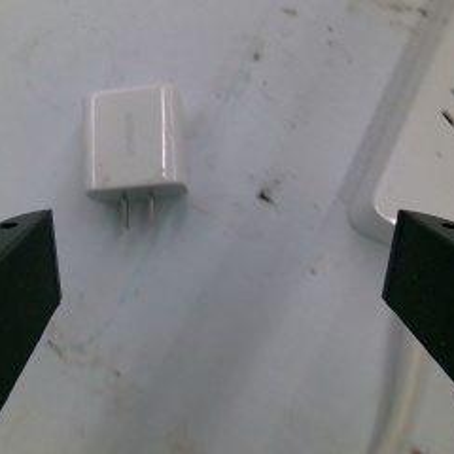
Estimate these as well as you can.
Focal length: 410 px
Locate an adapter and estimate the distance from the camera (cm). x=133, y=139, 18.6 centimetres
